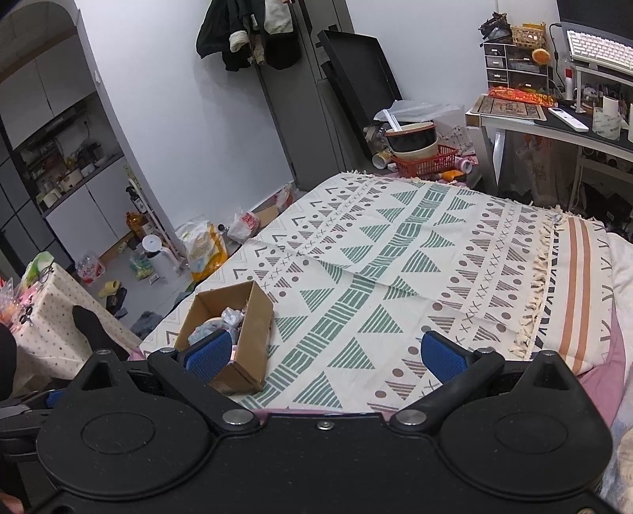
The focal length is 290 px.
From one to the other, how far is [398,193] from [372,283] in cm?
35.2

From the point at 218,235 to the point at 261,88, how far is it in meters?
0.984

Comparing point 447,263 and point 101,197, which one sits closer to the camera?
point 447,263

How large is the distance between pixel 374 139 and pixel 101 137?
2643mm

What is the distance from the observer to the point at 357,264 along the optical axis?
64.6 cm

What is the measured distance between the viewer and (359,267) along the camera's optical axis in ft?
2.081

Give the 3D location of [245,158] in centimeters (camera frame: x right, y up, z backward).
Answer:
(-49.7, 63.8, -170.8)

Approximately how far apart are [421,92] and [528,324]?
1.050 meters

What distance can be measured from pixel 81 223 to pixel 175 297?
141.8 centimetres

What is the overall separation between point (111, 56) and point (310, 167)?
1.431 meters

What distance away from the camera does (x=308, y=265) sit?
2.244 ft

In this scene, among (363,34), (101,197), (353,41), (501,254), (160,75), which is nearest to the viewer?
(501,254)

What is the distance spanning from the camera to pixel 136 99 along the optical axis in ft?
3.620

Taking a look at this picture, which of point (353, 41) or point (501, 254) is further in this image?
point (353, 41)

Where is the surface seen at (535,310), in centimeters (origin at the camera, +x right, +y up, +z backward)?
(36.5, -8.6, -41.2)

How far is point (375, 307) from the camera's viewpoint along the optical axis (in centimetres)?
54.1

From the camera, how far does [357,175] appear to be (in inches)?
38.67

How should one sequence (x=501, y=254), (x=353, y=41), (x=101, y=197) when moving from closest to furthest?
(x=501, y=254) < (x=353, y=41) < (x=101, y=197)

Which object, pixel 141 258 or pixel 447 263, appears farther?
pixel 141 258

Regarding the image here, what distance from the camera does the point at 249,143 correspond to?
1.697 metres

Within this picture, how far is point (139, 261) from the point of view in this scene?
1.713 m

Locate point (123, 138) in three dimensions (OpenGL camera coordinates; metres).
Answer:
(-1.035, 0.632, -1.158)

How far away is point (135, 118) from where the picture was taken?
1.142 meters
